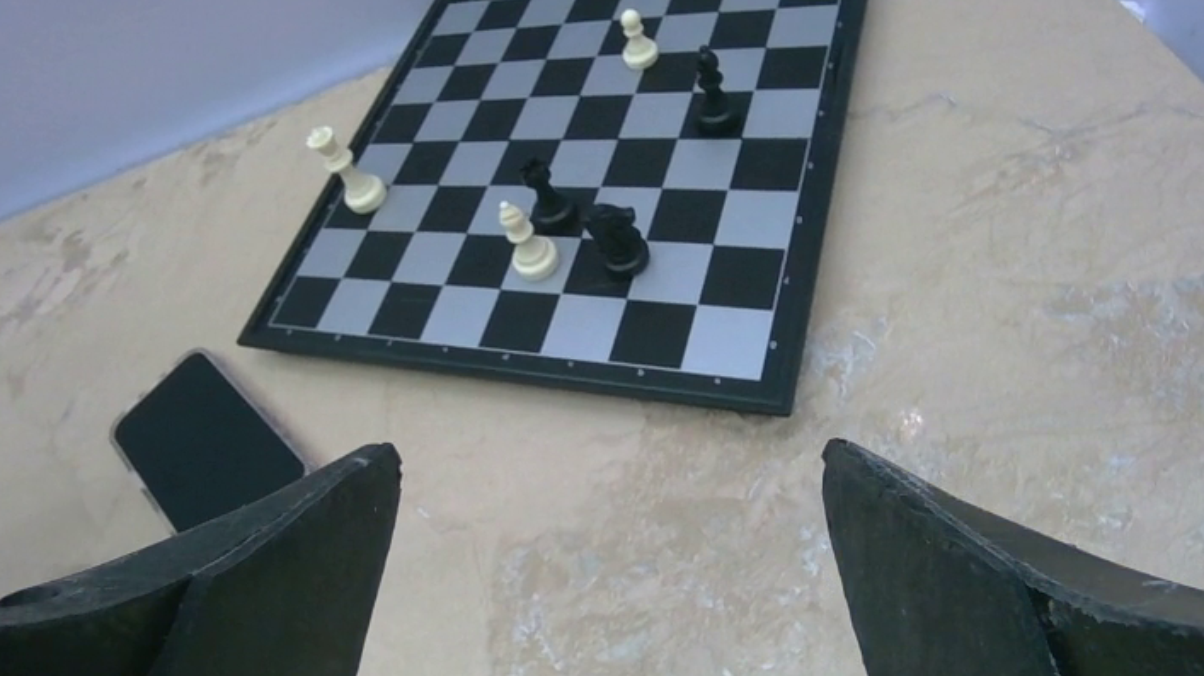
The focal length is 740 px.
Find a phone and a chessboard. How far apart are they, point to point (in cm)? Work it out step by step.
Phone: pixel (208, 457), depth ≈ 40.4 cm
Chessboard: pixel (399, 292), depth ≈ 40.8 cm
Offset in the image plane ≈ 13.9 cm
Depth offset = 40.8 − 40.4 = 0.4 cm
Total distance = √(offset in the image plane² + depth offset²) = √(13.9² + 0.4²) = 13.9 cm
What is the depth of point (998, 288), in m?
0.33
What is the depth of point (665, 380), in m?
0.33
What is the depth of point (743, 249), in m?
0.36
